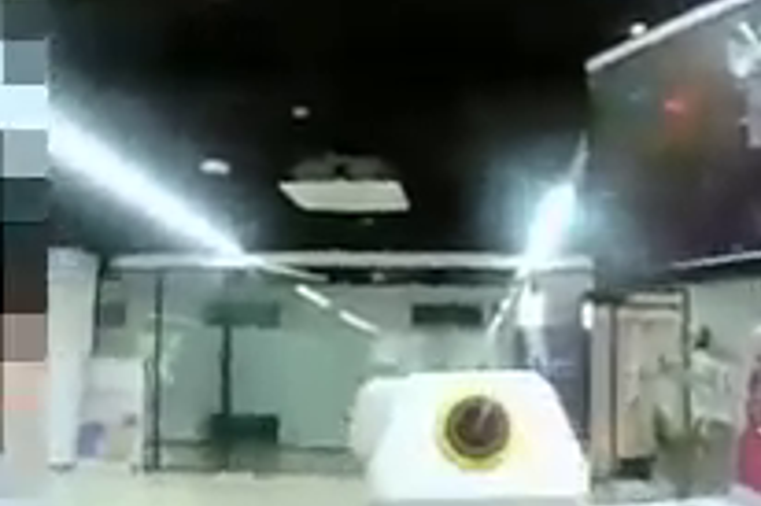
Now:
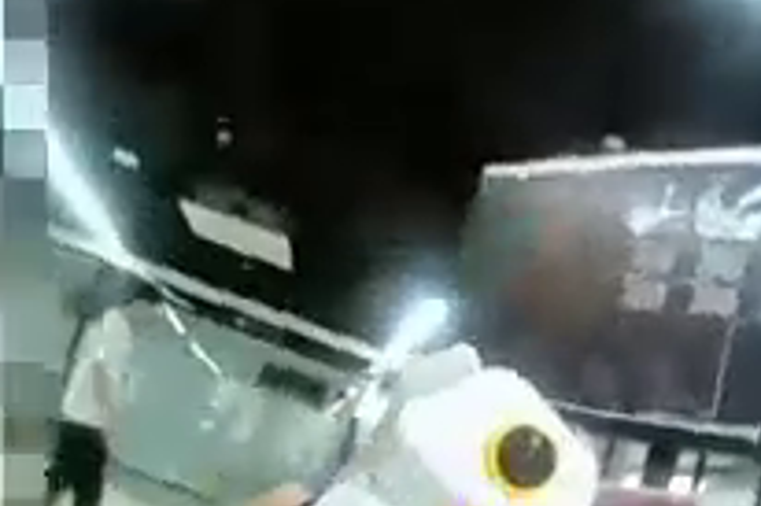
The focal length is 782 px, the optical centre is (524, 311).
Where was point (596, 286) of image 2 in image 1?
[722, 135]
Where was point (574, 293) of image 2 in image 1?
[693, 146]
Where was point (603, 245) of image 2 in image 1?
[716, 97]
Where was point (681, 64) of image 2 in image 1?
out of view
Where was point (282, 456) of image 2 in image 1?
hidden
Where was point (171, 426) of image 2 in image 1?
[347, 397]
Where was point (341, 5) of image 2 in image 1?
out of view
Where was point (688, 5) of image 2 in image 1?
out of view
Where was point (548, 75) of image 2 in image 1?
out of view
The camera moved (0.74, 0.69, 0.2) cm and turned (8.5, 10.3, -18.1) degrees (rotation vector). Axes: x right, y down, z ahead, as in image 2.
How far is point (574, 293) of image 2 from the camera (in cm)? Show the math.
In image 1: (693, 146)
Lens distortion: small
With the camera's turn undone = (693, 146) rotated by (-8.5, -10.3, 18.1) degrees = (573, 302)
Parallax in y = 302 − 293 = 9 px, too small to triangulate
Depth by eye ≈ 96.8 cm
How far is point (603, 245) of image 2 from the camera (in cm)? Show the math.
In image 1: (716, 97)
Lens distortion: too large to triangulate
Depth by eye ≈ 96.2 cm
